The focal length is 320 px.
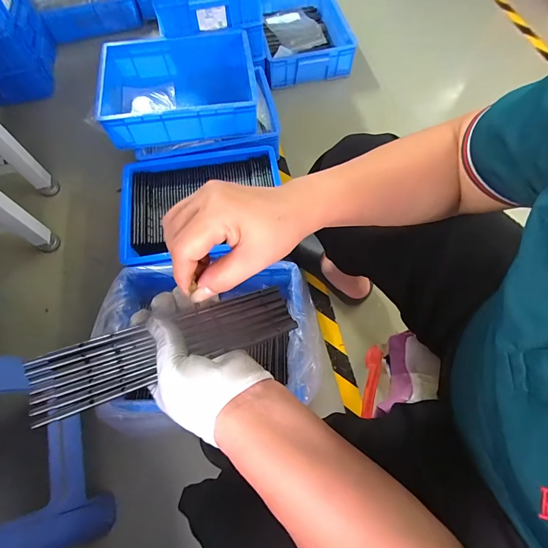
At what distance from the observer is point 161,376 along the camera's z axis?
249 mm

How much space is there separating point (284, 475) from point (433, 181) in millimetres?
286

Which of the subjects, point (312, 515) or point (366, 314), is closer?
point (312, 515)

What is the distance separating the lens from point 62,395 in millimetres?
256

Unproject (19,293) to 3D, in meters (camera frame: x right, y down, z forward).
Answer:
(-0.662, 0.050, 0.839)

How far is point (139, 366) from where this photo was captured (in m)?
0.277

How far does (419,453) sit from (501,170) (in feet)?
0.930

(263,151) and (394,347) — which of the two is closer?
(394,347)

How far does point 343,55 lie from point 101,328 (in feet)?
3.692

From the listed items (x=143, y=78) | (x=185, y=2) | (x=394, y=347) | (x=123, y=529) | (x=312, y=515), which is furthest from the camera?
(x=143, y=78)

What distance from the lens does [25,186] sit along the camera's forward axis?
0.931 metres

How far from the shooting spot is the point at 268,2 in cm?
130.5

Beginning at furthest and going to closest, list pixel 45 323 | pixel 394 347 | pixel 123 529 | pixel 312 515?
pixel 45 323 > pixel 123 529 > pixel 394 347 > pixel 312 515

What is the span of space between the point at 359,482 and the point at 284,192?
0.223 m

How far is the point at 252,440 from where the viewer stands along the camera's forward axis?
0.222 meters

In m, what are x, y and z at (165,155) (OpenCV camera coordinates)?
(-0.304, -0.333, 0.906)

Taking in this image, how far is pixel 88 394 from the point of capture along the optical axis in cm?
25.8

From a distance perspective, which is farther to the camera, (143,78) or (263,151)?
(143,78)

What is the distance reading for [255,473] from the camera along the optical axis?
0.223m

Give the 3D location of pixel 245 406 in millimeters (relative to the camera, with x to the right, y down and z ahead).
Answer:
(-21, 95, 232)

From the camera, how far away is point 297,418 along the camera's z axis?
242mm

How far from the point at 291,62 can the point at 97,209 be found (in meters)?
0.798

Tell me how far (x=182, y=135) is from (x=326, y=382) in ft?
2.440
